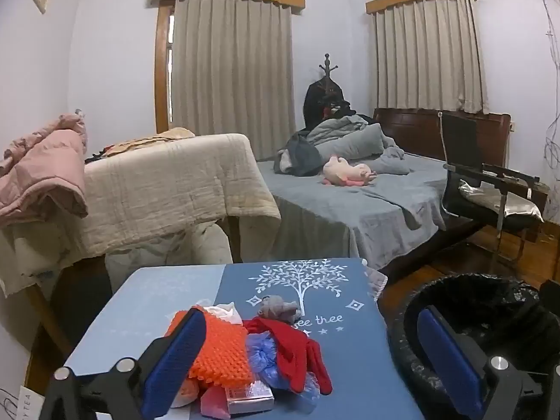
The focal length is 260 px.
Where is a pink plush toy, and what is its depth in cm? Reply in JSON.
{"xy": [338, 172], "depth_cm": 143.7}
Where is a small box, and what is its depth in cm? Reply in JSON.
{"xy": [253, 398], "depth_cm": 25.6}
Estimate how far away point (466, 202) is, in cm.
125.5
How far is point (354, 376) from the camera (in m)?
0.322
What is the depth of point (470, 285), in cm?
48.0
